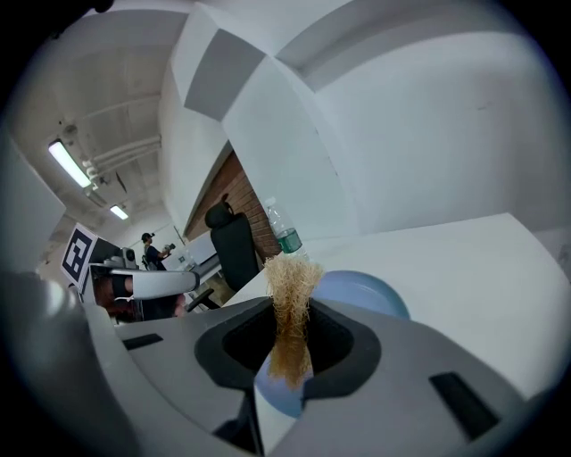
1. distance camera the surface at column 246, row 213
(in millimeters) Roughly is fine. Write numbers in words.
one thousand one hundred eighty-four millimetres
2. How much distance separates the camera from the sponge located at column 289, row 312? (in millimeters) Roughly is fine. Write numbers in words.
ninety-five millimetres
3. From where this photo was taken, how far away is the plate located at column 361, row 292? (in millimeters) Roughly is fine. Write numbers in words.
two hundred eleven millimetres
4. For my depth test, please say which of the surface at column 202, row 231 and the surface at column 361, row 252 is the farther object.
the surface at column 202, row 231
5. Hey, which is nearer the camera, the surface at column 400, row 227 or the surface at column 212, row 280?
the surface at column 400, row 227
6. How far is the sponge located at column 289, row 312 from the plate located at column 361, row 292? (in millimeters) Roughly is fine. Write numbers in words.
one hundred eighty-one millimetres
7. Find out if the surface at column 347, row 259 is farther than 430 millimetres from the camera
no
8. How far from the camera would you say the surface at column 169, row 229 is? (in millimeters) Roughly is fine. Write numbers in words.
three thousand six hundred five millimetres
